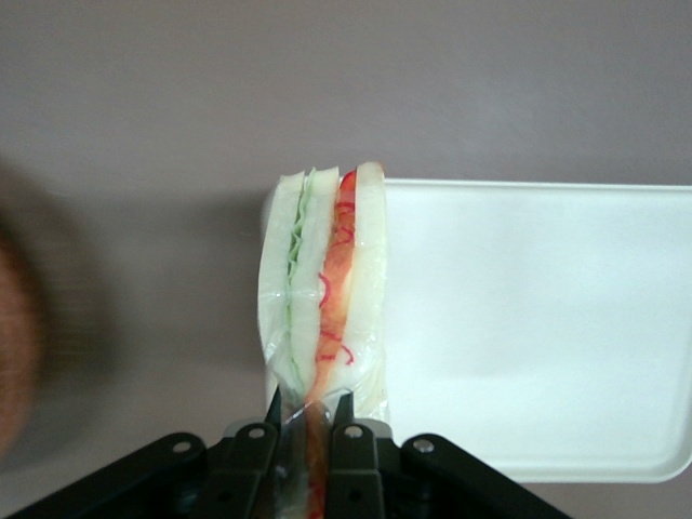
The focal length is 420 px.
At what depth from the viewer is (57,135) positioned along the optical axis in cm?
31.3

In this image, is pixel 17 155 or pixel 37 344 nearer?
pixel 17 155

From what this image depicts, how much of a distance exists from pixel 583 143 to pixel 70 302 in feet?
1.400

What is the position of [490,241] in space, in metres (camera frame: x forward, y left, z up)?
(0.336, -0.113, 0.019)

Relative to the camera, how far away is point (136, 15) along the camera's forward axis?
0.296 m

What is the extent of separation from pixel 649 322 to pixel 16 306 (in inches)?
19.96

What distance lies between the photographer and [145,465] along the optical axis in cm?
10.1

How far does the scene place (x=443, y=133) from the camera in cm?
31.7

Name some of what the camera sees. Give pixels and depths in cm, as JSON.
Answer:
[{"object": "tray", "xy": [519, 325], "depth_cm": 35.3}, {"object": "sandwich", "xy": [325, 293], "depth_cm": 14.5}]

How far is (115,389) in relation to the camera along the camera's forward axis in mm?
361

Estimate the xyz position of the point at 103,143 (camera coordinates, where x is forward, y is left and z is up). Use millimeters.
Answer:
(315, 186, 92)

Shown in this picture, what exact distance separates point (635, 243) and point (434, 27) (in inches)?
9.19

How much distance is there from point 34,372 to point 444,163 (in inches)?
14.53

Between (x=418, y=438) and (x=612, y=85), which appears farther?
(x=612, y=85)

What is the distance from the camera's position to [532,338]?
35.6 centimetres

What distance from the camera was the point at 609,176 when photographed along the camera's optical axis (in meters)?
0.326

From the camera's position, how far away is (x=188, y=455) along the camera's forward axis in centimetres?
10.5

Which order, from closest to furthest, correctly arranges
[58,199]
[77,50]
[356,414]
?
[356,414], [77,50], [58,199]
